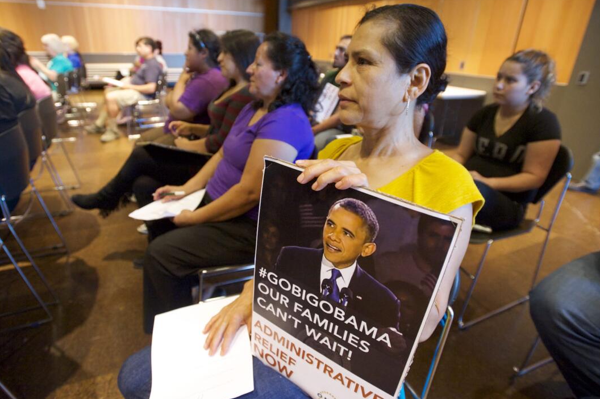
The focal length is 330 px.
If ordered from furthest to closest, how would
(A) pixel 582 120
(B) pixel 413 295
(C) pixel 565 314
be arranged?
(A) pixel 582 120 → (C) pixel 565 314 → (B) pixel 413 295

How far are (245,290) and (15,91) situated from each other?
217 cm

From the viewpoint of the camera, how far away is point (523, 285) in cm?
208

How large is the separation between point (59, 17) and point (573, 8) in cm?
972

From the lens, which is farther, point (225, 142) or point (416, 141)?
point (225, 142)

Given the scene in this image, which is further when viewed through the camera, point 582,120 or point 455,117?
point 455,117

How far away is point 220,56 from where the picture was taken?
6.62ft

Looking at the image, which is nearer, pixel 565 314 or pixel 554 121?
pixel 565 314

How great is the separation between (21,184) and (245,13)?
30.6 feet

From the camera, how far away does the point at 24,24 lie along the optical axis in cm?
728

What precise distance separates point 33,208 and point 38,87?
4.41 feet

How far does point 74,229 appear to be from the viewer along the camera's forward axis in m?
2.35

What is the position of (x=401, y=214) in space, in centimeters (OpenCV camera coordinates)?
(14, 2, 46)

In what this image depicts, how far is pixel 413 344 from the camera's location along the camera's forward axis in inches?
20.1

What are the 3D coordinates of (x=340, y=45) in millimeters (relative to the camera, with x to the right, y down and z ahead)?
(390, -1500, 3190)

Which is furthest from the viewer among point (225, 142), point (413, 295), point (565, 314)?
point (225, 142)

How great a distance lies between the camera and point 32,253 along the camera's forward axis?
2.04 m

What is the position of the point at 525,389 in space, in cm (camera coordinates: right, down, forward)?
(92, 78, 144)

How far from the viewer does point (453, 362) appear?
1.54 m

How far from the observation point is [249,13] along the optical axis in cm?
930

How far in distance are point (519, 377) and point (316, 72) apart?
1.59m

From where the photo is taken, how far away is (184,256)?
1230mm

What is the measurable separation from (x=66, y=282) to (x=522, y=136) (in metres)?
2.53
